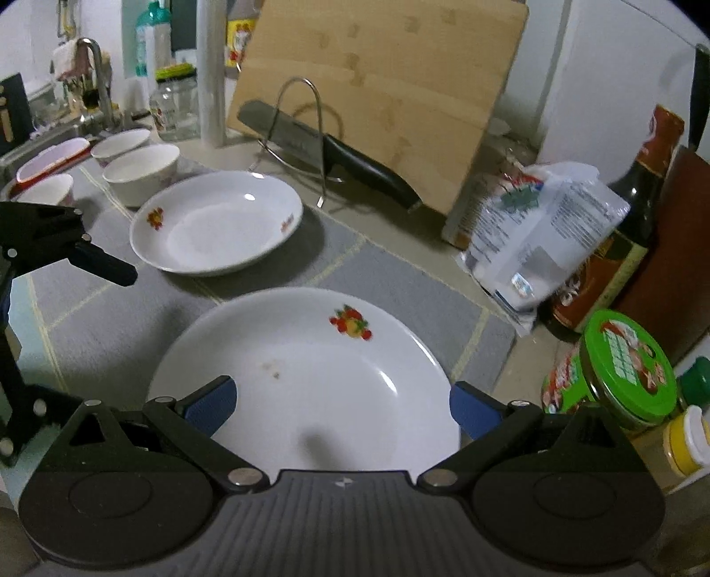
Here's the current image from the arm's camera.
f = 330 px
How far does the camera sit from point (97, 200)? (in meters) 0.358 m
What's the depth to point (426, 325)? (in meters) 0.269 m
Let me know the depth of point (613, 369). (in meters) 0.160 m
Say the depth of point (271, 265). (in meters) 0.299 m
